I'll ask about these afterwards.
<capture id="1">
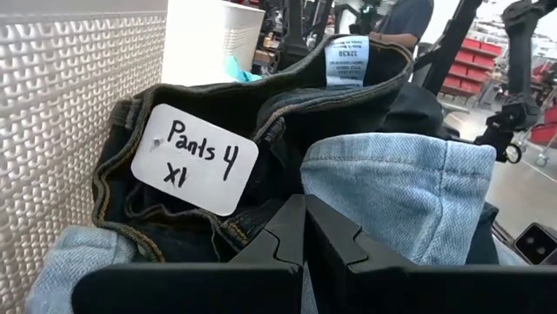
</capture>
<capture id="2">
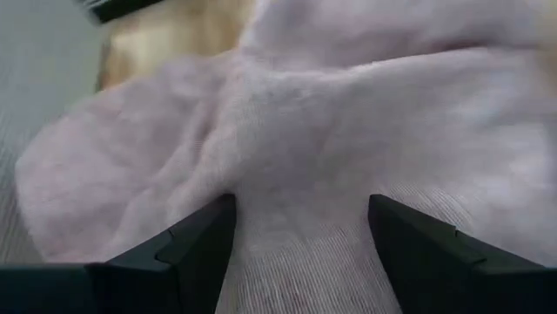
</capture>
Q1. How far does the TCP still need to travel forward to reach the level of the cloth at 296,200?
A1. 0.7 centimeters.

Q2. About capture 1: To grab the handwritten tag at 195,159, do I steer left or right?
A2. Left.

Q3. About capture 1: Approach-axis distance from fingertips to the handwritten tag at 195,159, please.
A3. 2.1 centimeters.

